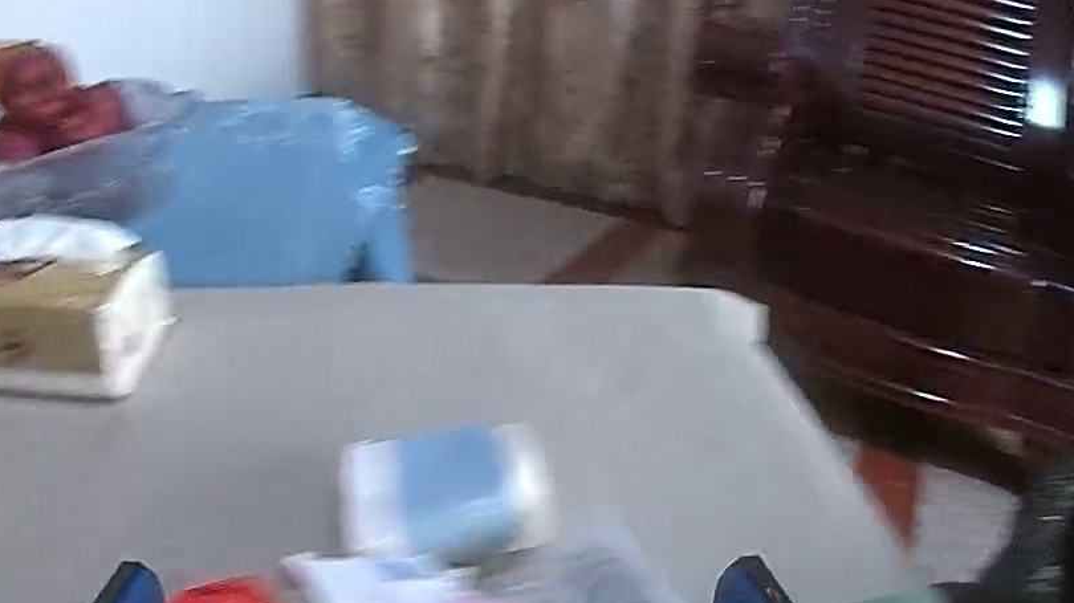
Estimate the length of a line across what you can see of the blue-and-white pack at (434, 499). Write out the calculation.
Actual size: about 8.0 cm
Endpoints: (340, 507), (551, 490)
Apparent size = sqrt((551 - 340)^2 + (507 - 490)^2) = 212 px
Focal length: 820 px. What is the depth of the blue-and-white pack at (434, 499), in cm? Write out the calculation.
Distance = focal length * actual size / apparent size = 820 * 8.0 / 212 = 30.9 cm
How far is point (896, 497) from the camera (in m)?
1.083
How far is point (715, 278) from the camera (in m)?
1.260
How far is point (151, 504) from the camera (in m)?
0.341
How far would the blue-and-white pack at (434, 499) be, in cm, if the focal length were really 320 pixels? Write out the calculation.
Distance = focal length * actual size / apparent size = 320 * 8.0 / 212 = 12.1 cm
